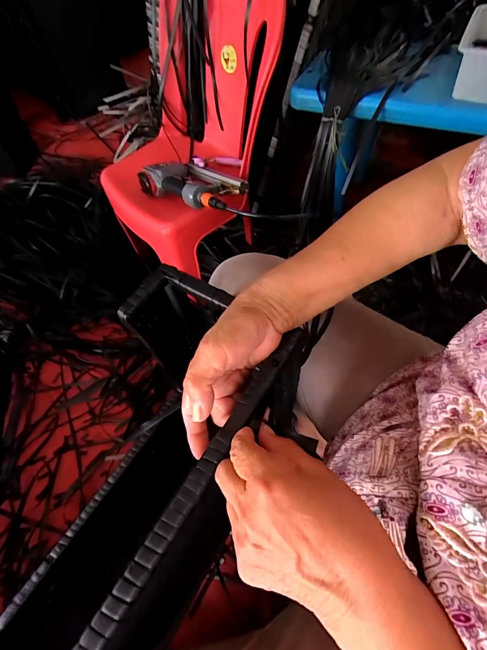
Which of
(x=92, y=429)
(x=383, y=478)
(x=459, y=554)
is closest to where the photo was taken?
(x=459, y=554)

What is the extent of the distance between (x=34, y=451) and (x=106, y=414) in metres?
0.185

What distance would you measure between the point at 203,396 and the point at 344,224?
20.0 cm

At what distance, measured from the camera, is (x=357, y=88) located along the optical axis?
0.611 meters

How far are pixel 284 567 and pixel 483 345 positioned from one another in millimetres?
196

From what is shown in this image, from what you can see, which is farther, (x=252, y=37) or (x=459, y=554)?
(x=252, y=37)

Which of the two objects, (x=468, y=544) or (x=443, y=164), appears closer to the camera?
(x=468, y=544)

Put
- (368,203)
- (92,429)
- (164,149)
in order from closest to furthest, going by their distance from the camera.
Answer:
(368,203) < (92,429) < (164,149)

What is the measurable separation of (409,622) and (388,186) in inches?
12.86

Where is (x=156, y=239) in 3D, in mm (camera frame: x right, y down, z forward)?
(-208, -205, 750)

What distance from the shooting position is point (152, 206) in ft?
2.559

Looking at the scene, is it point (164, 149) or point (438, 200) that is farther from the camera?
point (164, 149)

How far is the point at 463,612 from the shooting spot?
17.1 centimetres

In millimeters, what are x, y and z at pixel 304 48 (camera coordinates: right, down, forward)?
(127, -578, 656)

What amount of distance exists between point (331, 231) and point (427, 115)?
51.0 centimetres

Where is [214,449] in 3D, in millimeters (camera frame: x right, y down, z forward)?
(-24, 103, 260)

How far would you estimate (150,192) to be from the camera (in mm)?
776

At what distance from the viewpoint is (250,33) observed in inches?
25.89

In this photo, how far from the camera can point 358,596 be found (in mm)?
170

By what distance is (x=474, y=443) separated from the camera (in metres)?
0.209

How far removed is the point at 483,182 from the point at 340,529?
27.9 centimetres

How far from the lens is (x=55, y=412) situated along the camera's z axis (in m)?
0.809

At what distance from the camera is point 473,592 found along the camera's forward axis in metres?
0.175
